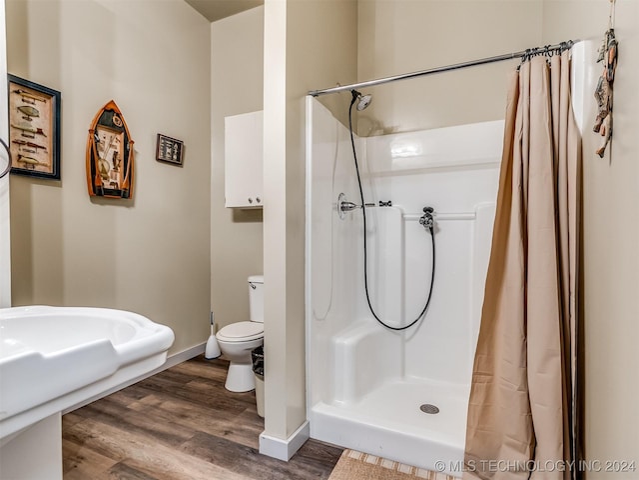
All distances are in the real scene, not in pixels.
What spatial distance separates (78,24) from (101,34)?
0.47 feet

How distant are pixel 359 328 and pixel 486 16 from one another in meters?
2.23

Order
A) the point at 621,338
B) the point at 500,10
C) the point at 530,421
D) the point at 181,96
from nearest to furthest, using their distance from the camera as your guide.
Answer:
the point at 621,338, the point at 530,421, the point at 500,10, the point at 181,96

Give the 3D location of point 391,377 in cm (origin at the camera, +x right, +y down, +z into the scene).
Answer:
(49, 94, 228)

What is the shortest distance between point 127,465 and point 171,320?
48.9 inches

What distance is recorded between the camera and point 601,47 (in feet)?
3.27

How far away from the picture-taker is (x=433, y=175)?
2.27 metres

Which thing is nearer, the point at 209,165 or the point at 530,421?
the point at 530,421

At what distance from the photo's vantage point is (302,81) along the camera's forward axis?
5.64ft

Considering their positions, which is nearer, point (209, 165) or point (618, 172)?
point (618, 172)

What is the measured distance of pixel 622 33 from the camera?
2.76 ft

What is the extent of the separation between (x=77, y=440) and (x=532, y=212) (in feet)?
7.93

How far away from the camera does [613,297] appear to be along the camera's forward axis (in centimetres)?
90

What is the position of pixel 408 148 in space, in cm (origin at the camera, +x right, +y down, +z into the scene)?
(63, -64, 234)

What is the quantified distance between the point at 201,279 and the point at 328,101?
1.92 m

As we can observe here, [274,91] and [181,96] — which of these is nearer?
[274,91]

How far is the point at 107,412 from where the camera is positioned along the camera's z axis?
6.64ft

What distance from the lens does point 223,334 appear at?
2271 millimetres

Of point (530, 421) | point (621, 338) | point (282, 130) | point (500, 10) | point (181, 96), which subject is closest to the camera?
point (621, 338)

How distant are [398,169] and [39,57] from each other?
2247mm

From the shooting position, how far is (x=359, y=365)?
1981 mm

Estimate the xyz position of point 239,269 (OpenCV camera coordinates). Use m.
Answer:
(-0.72, 0.26, 2.99)

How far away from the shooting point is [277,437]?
1614 mm
